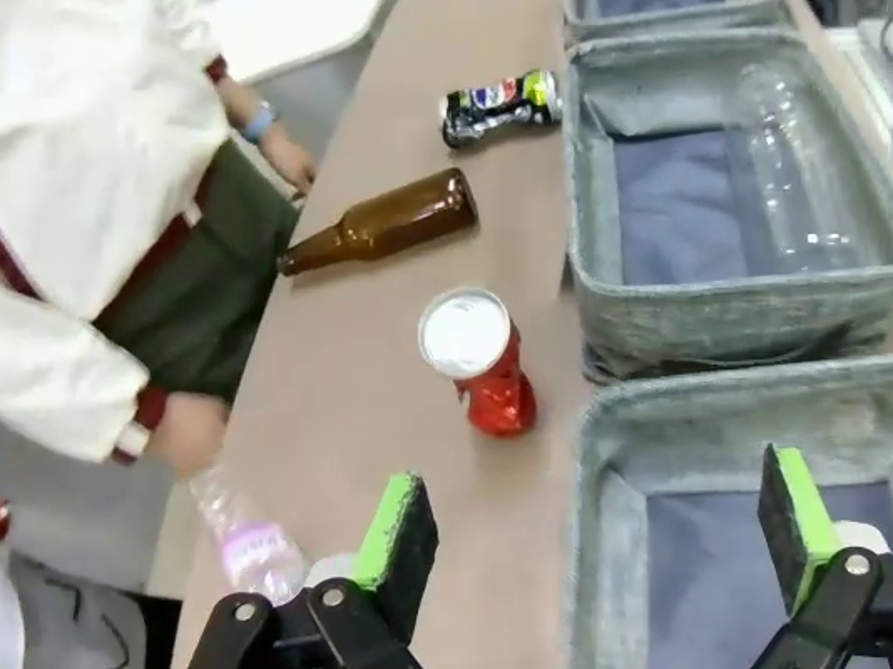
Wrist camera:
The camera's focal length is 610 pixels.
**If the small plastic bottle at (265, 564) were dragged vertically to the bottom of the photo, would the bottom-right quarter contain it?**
no

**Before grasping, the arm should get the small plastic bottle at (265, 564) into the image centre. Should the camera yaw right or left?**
left

